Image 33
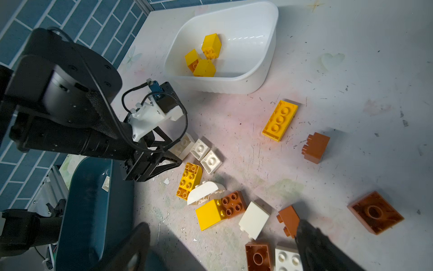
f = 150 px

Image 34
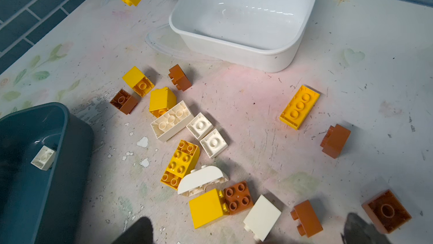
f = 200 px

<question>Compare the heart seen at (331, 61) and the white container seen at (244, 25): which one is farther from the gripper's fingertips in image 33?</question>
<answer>The white container</answer>
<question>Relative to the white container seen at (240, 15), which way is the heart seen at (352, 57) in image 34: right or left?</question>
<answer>Right</answer>
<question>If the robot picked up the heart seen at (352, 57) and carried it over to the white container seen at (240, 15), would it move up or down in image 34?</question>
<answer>Up</answer>
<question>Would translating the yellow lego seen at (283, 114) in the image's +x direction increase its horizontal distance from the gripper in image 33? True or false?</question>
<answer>True</answer>
